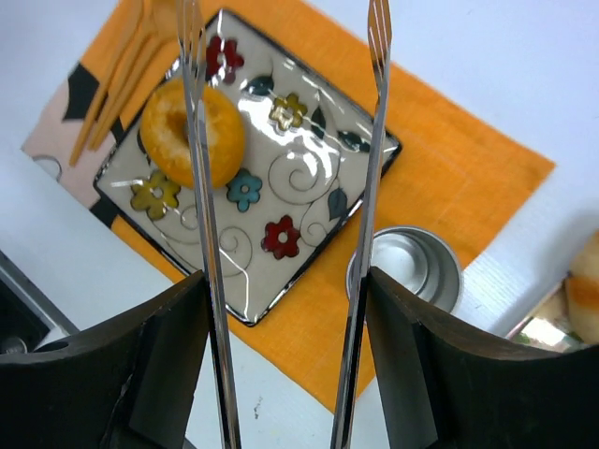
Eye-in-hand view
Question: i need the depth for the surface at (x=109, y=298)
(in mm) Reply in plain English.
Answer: The surface at (x=109, y=298) lies at roughly 369 millimetres from the camera.

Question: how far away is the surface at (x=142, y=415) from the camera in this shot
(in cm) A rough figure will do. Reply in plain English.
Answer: The depth of the surface at (x=142, y=415) is 8 centimetres.

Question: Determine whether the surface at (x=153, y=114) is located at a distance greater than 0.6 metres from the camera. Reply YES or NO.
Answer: NO

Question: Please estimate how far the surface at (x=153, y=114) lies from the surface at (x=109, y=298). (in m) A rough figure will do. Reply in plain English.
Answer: The surface at (x=153, y=114) and the surface at (x=109, y=298) sit about 0.19 metres from each other.

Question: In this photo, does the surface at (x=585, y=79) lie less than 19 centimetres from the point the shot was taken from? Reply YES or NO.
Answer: NO

